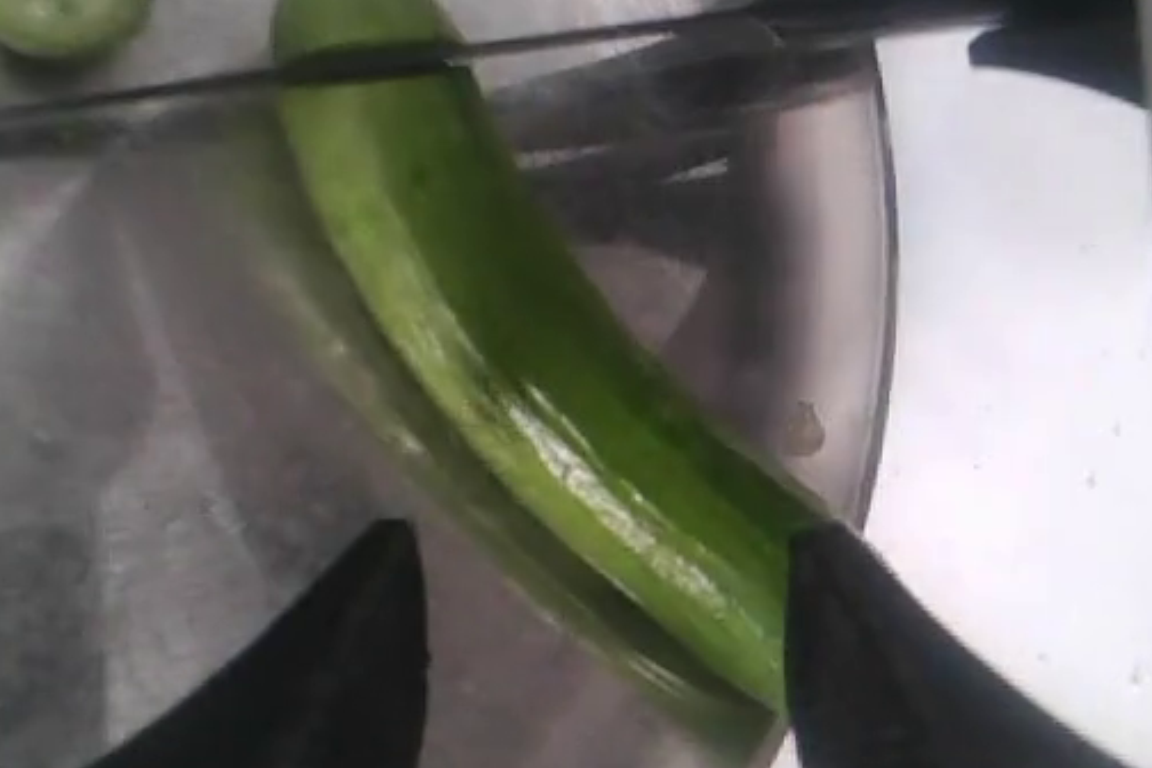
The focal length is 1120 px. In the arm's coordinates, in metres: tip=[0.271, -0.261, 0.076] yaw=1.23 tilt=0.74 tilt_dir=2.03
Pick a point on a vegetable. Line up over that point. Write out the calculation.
Vegetable: at (474, 286)
Going straight down, the gripper lands at: (416, 569)
Gap right in the image ~ -0.006 m (measured in the arm's xy plane; from this camera angle, the point appears right of the landing spot)
Gap up in the image ~ 0.036 m
Image right, in the arm's axes = (cos(yaw), sin(yaw)) = (cos(1.23), sin(1.23)) = (0.334, 0.942)
Image up, in the arm's axes = (-sin(yaw), cos(yaw)) = (-0.942, 0.334)
Move = gap right * image right + gap up * image up = -0.006 * (0.334, 0.942) + 0.036 * (-0.942, 0.334) = (-0.036, 0.006) m
Goal = tip + move = (0.271, -0.261) + (-0.036, 0.006) = (0.235, -0.255) m
Distance to move = sqrt((-0.036)**2 + 0.006**2) = 0.036 m
Already lined up (within 0.02 m)? 0.036 >= 0.02, so no
